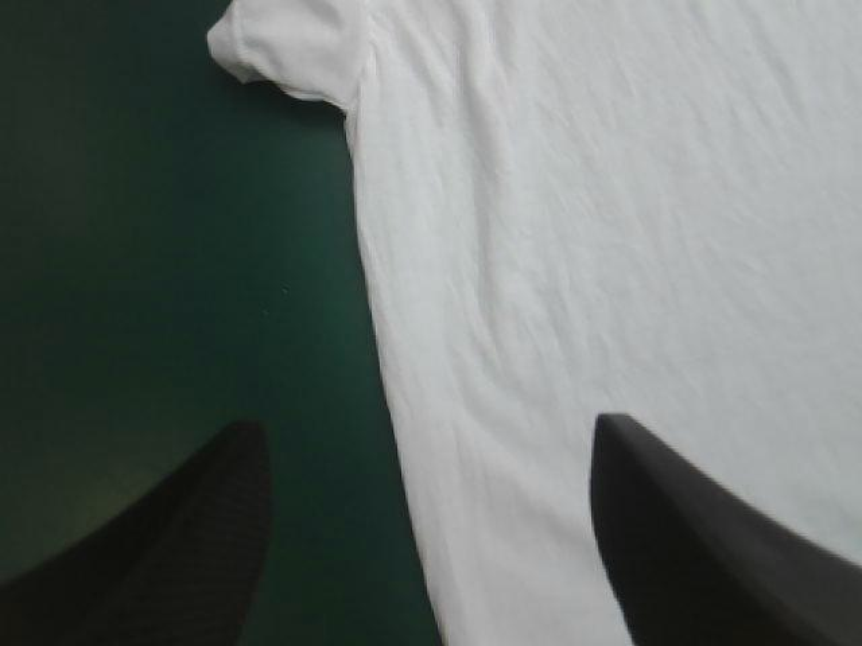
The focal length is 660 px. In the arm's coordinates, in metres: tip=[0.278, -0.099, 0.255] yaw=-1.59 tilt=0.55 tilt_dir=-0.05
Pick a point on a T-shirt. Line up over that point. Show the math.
T-shirt: at (609, 189)
Spot straight below the gripper: (424, 436)
Gap right in the image ≈ 0.090 m
Gap up in the image ≈ 0.112 m
Image right, in the arm's axes = (cos(yaw), sin(yaw)) = (cos(-1.59), sin(-1.59)) = (-0.019, -1.000)
Image up, in the arm's axes = (-sin(yaw), cos(yaw)) = (1.000, -0.019)
Move = gap right × image right + gap up × image up = 0.090 × (-0.019, -1.000) + 0.112 × (1.000, -0.019) = (0.110, -0.092) m
New position = tip + move = (0.278, -0.099) + (0.110, -0.092) = (0.388, -0.191) m
Length of the move = √(0.110² + (-0.092)²) = 0.143 m
Already lined up (within 0.02 m)? 0.143 ≥ 0.02, so no
